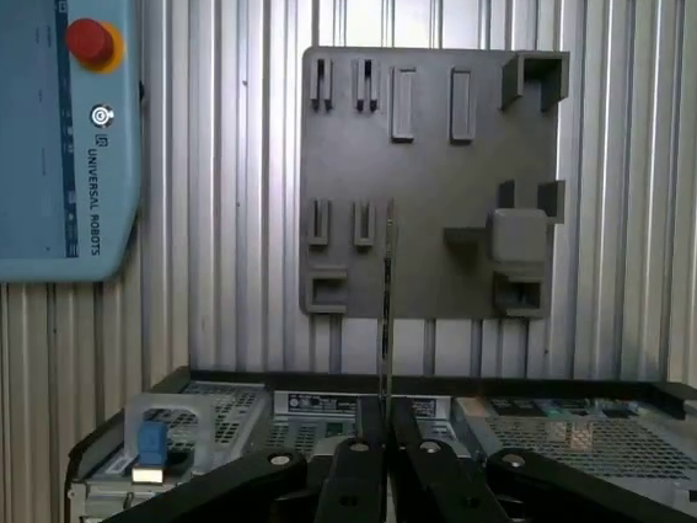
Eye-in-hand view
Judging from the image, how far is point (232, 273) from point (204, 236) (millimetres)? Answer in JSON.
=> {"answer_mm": 38}
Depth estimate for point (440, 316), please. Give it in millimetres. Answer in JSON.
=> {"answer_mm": 401}
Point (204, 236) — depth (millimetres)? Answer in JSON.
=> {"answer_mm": 398}
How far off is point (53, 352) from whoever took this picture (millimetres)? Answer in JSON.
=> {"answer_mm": 404}
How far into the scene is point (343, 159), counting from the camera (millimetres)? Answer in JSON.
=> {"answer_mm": 391}
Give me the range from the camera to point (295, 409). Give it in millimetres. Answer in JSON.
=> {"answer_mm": 390}
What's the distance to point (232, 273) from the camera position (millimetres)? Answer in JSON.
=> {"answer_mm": 400}
